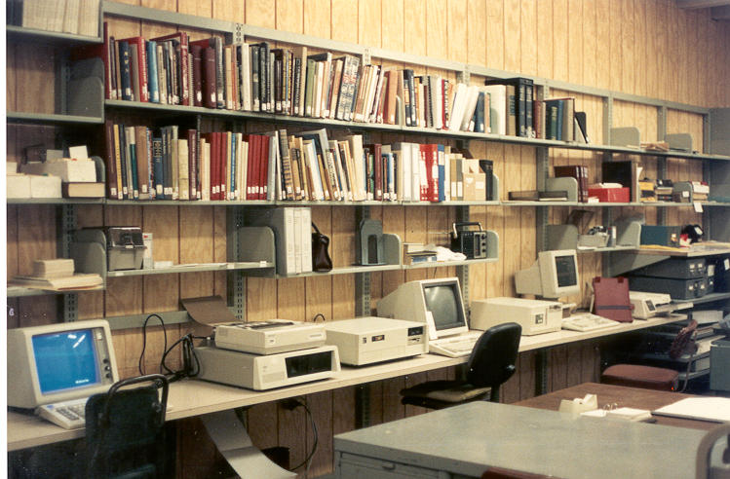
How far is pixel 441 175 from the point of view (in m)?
4.64

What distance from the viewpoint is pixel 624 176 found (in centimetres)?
613

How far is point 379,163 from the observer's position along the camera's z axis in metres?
4.27

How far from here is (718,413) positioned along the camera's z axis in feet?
8.95

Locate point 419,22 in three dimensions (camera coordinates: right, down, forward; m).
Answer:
(0.32, -1.28, 4.95)

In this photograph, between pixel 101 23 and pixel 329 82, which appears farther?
pixel 329 82

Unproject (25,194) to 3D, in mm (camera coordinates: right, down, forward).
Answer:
(-1241, -166, 3072)

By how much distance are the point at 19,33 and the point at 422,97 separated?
214 centimetres

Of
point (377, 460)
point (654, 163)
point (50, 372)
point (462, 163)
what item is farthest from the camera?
point (654, 163)

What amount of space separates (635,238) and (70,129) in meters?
4.30

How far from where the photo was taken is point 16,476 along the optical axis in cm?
297

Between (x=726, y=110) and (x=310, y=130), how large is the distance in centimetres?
489

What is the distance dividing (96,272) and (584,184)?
11.5 ft

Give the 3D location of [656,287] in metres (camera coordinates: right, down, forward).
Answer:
(2.16, 0.36, 6.23)

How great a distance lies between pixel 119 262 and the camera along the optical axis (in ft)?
11.1

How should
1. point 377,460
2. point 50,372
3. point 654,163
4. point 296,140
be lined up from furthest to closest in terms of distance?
point 654,163 → point 296,140 → point 50,372 → point 377,460

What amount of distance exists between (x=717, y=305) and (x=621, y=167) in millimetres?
1660

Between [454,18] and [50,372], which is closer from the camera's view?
[50,372]

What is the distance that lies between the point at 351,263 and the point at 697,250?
3160mm

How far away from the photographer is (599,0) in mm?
6355

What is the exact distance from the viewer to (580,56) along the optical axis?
20.3ft

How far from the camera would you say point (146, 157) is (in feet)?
11.1

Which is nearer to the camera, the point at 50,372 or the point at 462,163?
the point at 50,372
